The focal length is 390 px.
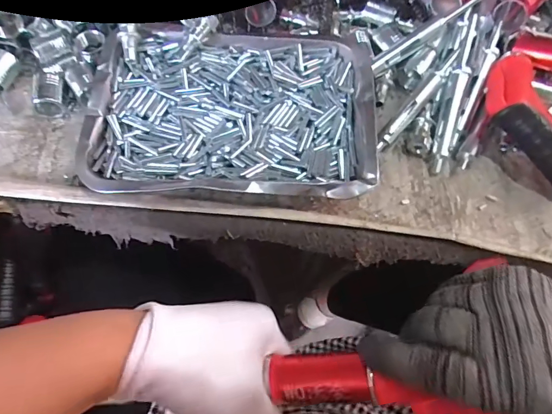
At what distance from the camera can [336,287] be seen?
79.6 cm

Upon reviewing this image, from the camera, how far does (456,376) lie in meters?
0.191

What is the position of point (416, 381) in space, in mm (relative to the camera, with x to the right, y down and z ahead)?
(71, 88, 203)

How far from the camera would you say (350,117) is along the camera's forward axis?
1.224 ft

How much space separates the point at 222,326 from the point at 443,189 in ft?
0.820

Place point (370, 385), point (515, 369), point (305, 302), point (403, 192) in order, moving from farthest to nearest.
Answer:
point (305, 302) → point (403, 192) → point (370, 385) → point (515, 369)

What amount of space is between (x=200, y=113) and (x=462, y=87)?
0.246 m

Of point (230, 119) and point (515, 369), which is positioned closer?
point (515, 369)

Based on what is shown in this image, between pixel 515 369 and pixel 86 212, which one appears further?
pixel 86 212

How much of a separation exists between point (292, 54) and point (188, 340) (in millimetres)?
289

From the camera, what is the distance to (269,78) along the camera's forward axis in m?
0.381

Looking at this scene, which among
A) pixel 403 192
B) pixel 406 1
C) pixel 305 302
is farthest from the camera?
pixel 305 302

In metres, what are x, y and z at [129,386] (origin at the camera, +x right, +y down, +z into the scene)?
(-0.080, 0.097, 0.210)

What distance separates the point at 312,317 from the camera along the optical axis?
2.832 ft

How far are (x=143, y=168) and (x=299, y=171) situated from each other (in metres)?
0.138

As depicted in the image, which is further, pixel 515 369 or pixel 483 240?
pixel 483 240

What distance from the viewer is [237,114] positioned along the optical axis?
0.366 meters

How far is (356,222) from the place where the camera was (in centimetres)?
34.6

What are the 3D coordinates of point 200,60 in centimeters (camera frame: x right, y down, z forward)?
(-7.4, -14.3, 38.1)

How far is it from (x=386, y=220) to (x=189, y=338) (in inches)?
8.12

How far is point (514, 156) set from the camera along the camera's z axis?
39.4 centimetres

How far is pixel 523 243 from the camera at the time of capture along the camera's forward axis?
1.176ft
